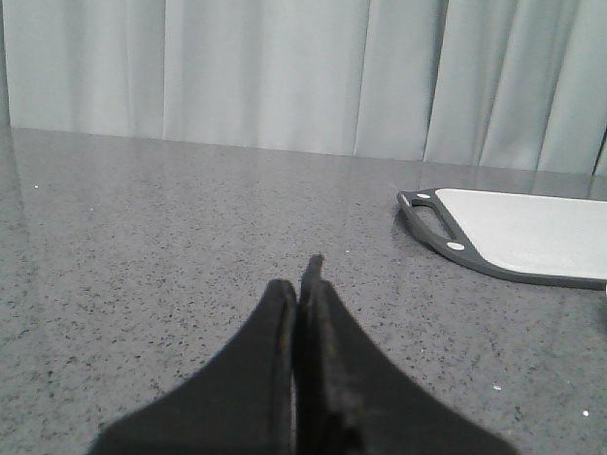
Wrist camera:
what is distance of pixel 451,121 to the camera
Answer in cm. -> 75 cm
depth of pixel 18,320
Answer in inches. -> 11 in
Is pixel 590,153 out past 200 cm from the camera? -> no
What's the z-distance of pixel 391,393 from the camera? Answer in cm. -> 7 cm
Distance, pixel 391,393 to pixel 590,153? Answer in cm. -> 84 cm
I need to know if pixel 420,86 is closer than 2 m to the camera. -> yes
